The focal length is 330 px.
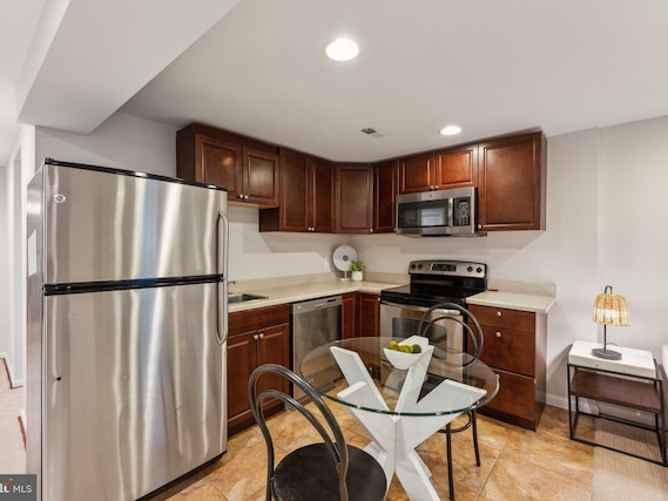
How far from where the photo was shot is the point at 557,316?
2.86 m

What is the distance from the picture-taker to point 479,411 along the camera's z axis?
2730 mm

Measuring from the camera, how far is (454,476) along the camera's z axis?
1.98 meters

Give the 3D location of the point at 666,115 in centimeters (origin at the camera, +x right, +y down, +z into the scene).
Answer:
(244, -99, 245)

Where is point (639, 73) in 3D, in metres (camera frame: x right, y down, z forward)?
(1.69, -0.98, 1.85)

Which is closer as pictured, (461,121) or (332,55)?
(332,55)

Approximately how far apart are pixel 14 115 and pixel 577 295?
4669 mm

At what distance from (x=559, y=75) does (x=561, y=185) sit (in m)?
1.25

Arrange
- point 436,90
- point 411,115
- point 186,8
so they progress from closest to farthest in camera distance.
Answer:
point 186,8 < point 436,90 < point 411,115

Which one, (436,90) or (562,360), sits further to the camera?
(562,360)

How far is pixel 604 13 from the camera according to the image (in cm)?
137

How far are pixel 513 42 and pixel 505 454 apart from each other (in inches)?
95.7

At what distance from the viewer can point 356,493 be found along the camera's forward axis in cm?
120

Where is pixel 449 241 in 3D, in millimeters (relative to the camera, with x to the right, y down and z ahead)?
(1213, -99, 3499)

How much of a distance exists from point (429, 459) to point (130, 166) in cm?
290

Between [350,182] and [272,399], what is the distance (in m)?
2.33

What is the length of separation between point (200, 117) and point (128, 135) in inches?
21.3

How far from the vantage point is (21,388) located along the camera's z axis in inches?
127

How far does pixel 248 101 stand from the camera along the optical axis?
216 centimetres

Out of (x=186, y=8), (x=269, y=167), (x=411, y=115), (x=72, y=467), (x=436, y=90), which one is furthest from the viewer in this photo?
(x=269, y=167)

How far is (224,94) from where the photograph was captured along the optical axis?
6.75ft

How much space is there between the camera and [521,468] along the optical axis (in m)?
2.06

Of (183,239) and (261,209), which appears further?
(261,209)
